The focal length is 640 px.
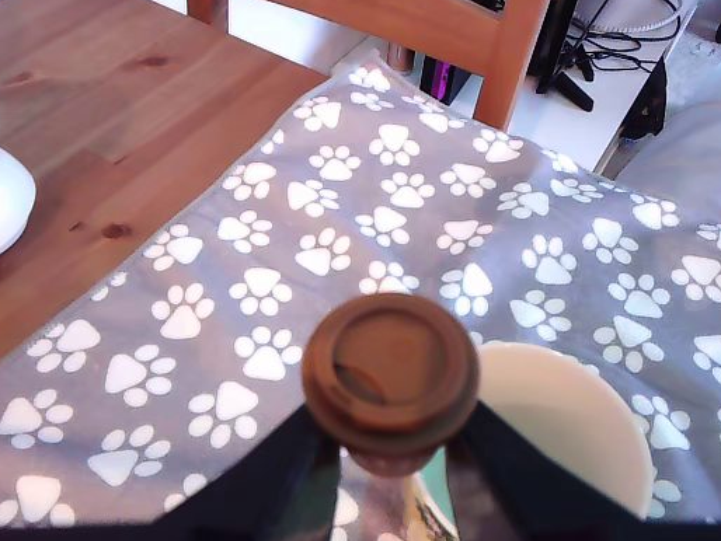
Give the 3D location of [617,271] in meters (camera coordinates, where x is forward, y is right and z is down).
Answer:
(0.369, 0.148, 0.000)

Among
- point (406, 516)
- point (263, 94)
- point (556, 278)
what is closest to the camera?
point (406, 516)

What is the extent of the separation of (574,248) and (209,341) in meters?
0.214

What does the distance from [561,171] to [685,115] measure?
112.0 centimetres

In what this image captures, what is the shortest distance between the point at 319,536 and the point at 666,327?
29.3 cm

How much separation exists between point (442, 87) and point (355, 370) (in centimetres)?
92.6

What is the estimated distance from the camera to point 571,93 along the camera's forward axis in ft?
3.322

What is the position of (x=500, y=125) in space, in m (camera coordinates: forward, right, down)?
(0.535, 0.117, -0.123)

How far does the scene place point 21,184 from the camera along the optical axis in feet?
1.146

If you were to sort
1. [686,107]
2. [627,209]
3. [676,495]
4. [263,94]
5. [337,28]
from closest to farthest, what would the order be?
[676,495], [627,209], [263,94], [337,28], [686,107]

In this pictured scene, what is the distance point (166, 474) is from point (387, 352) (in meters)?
0.213

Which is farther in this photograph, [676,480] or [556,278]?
[556,278]

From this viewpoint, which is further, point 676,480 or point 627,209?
point 627,209

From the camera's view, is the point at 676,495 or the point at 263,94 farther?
the point at 263,94

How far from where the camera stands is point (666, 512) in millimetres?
280

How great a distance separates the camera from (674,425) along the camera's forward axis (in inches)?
12.16

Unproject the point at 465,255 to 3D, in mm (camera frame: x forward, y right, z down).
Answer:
(364, 60, -8)

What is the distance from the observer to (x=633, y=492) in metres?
0.217

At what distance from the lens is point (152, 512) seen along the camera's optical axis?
26.8 centimetres

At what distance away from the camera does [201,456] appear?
286 millimetres

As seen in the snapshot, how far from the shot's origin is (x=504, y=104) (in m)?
0.524

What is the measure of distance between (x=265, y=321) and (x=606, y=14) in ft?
3.466

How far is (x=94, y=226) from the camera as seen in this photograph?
1.205ft
